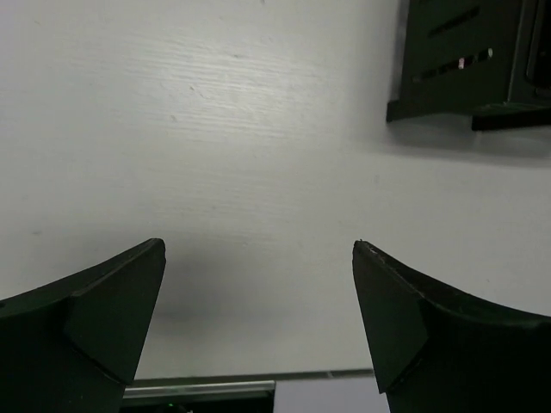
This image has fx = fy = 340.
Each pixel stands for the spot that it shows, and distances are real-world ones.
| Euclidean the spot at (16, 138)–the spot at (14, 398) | 259 millimetres |
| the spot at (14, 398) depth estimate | 68 millimetres |
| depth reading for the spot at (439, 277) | 367 millimetres |
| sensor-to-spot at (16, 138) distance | 261 millimetres |
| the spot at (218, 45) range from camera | 283 millimetres |
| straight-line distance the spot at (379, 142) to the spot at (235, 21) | 171 millimetres |
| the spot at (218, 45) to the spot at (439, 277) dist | 323 millimetres |
